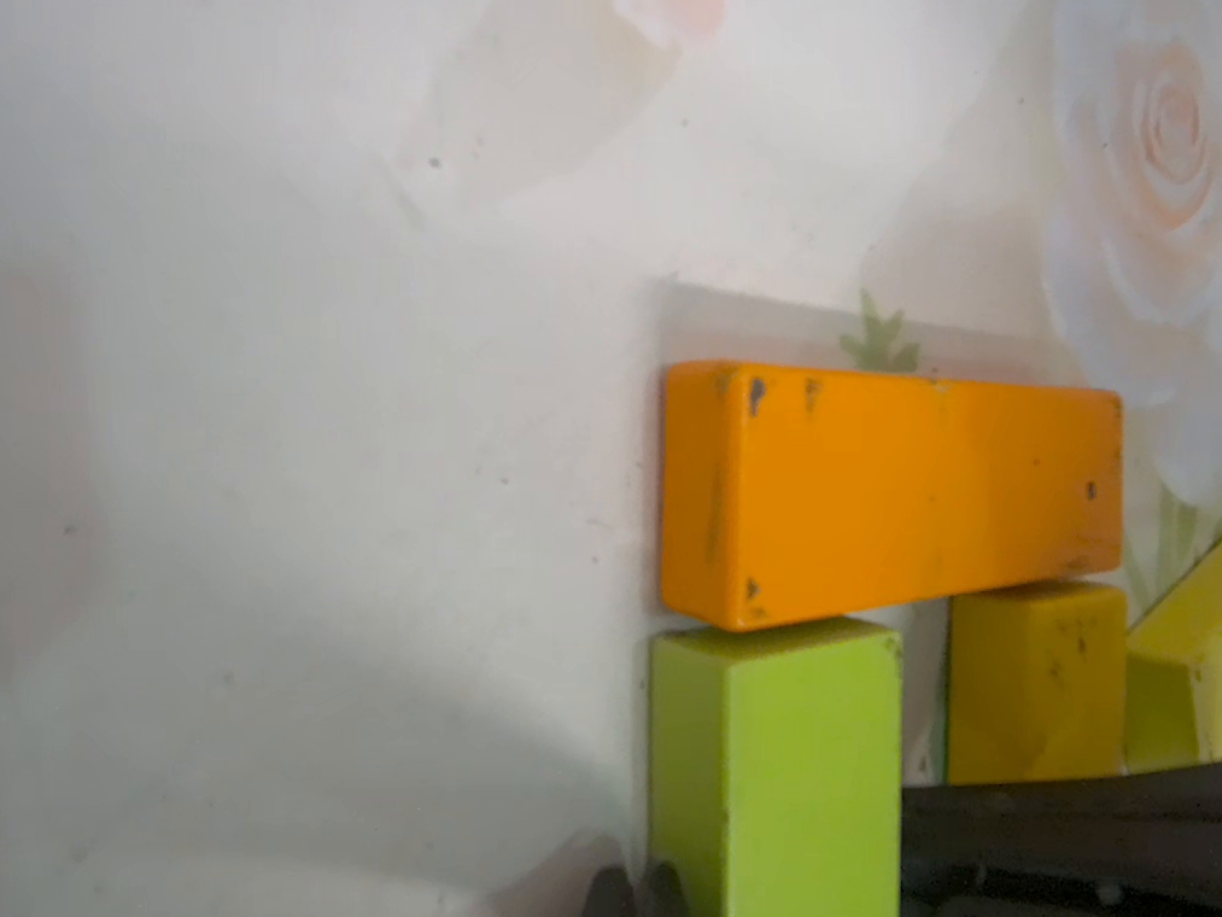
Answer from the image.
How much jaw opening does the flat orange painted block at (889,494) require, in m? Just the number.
0.027

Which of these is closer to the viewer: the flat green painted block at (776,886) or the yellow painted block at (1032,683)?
flat green painted block

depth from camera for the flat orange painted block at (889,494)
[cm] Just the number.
10.3

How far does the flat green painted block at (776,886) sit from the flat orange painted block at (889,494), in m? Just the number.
0.046

